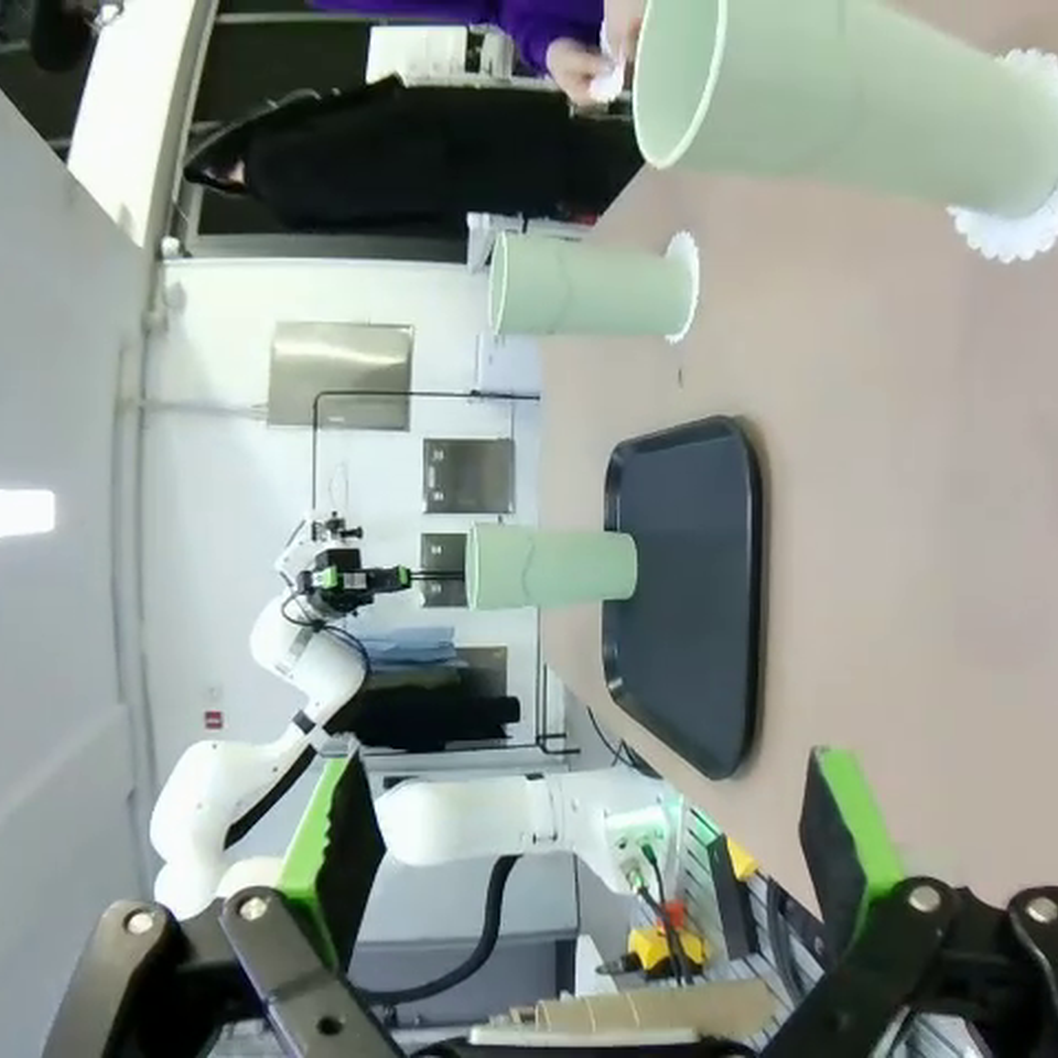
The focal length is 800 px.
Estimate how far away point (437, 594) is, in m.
4.37
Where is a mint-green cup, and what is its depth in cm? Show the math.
Location: (516, 563)
Edge pixels: (466, 566), (635, 566)
Size in pixels = 635 - 466 = 169 px
Actual size ≈ 16.2 cm
Depth = focal length * actual size / size in pixels = 800 * 16.2 / 169 = 76.7 cm
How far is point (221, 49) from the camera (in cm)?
384.2
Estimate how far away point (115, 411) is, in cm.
363.2
